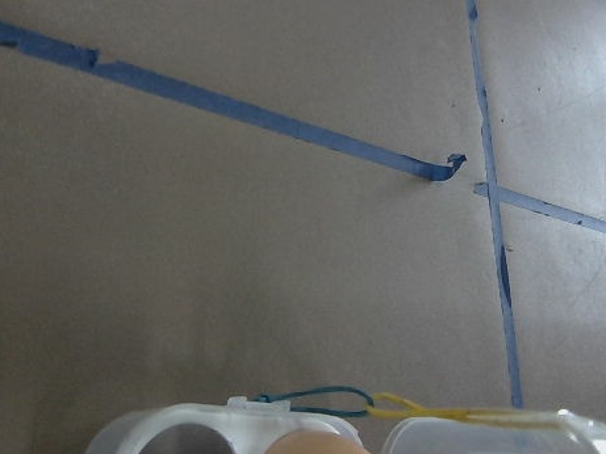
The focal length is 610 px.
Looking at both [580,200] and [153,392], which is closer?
[153,392]

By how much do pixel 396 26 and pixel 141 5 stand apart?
0.574 ft

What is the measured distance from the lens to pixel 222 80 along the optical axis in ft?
0.92

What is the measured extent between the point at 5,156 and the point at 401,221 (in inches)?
8.01

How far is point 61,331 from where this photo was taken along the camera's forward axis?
21.0cm

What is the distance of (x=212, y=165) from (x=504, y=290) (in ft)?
0.71

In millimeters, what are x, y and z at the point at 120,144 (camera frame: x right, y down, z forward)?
(-72, -32, 240)

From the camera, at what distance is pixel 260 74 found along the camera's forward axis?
0.974ft

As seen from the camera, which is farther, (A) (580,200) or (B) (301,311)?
(A) (580,200)

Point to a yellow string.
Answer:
[458, 412]

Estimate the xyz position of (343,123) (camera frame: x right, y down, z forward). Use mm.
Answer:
(22, -55, 326)

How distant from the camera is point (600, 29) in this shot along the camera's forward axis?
59.7cm

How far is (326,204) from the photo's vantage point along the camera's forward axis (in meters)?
0.30

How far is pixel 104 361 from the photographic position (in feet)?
0.71

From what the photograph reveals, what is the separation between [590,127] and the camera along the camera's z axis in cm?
52.6

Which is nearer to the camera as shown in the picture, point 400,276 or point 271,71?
point 271,71

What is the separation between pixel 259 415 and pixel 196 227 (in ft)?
0.27

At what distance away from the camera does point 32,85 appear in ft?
0.73
